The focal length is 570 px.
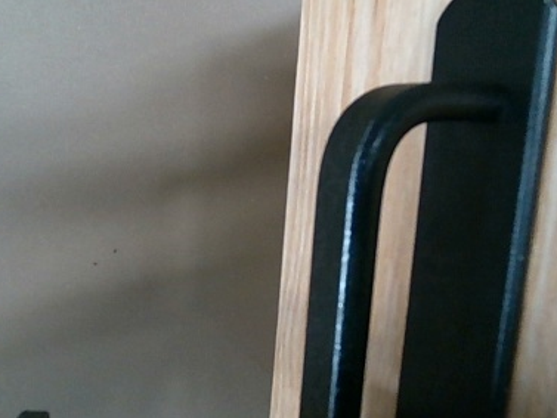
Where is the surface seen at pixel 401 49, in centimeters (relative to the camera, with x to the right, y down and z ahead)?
(3.0, -4.0, 14.9)

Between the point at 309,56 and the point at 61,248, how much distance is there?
0.675ft

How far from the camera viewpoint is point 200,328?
0.370 metres

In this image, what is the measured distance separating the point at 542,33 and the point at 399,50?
0.041 meters

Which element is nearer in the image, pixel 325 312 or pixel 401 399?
pixel 325 312

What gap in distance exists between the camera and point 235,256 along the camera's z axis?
1.215ft

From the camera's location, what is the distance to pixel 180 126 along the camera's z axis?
338 mm

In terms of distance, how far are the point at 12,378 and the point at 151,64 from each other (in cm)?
20.3

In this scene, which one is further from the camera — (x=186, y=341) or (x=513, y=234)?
(x=186, y=341)

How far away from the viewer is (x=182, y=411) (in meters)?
0.377

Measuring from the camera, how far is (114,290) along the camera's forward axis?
13.42 inches

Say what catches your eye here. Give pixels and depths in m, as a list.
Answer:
- black handle [347,330]: 0.106 m

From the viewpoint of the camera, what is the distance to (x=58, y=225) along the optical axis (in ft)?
1.046

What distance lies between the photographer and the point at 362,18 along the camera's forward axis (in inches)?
6.40

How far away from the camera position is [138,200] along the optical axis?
336 mm

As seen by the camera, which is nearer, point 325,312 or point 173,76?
point 325,312

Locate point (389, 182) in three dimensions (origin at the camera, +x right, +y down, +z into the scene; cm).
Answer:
(2.8, -0.7, 15.0)

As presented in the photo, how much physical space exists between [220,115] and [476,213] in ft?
0.789
